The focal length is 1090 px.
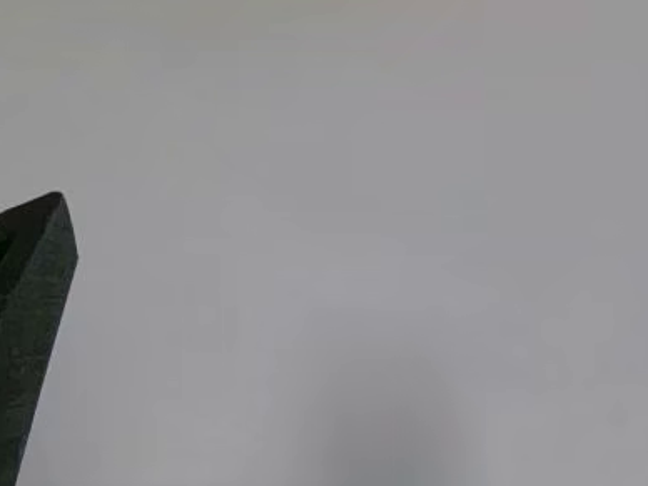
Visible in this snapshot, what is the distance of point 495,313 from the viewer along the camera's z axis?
0.869 feet

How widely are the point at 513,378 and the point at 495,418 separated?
0.012m

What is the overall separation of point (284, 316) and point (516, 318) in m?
0.057

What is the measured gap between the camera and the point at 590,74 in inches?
12.50

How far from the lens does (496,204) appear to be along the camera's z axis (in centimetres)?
28.4

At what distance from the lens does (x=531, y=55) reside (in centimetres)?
31.8

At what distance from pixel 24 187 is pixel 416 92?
0.354 feet

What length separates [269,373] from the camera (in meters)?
0.246

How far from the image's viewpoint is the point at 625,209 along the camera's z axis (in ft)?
0.954

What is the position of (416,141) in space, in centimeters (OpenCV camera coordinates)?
(2.5, -2.7, 29.2)

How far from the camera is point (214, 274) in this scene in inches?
10.18

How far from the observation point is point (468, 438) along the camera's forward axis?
0.245 m

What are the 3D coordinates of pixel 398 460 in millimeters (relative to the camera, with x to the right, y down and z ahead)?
(17, 48, 239)

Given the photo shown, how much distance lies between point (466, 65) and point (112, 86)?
9.9cm

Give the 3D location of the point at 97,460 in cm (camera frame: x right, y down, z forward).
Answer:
(-4.7, 4.5, 22.9)

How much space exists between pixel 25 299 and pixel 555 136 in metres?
0.213

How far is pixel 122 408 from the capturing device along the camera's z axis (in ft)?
0.775

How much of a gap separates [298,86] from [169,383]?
0.096 meters
